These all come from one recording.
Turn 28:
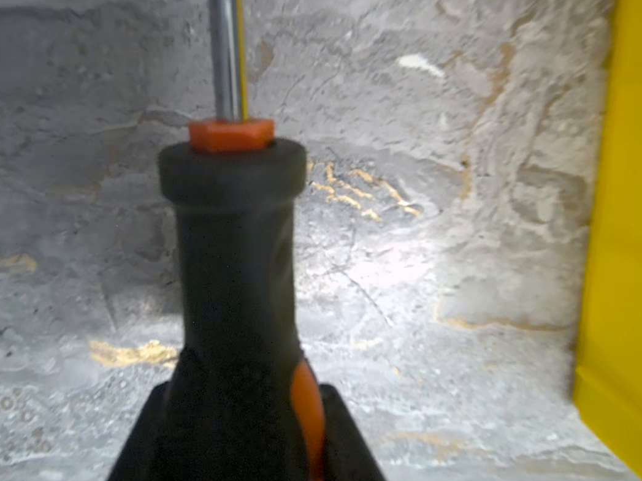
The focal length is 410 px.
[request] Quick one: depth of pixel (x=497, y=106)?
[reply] roughly 12.8 cm
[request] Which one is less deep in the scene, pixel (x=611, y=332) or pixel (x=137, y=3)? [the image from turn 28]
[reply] pixel (x=137, y=3)
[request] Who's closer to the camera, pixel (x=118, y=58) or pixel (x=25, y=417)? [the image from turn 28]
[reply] pixel (x=118, y=58)
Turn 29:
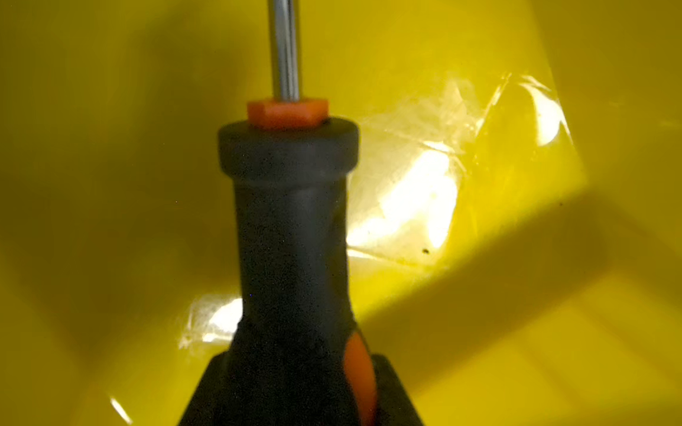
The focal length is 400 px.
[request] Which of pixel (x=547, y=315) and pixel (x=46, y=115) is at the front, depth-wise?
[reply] pixel (x=46, y=115)
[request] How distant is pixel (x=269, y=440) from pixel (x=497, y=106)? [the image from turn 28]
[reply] roughly 10.8 cm
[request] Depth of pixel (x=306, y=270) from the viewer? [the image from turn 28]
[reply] roughly 13.1 cm
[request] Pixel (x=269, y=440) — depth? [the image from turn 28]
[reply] roughly 6.6 cm
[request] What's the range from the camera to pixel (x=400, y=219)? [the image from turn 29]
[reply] roughly 12.8 cm
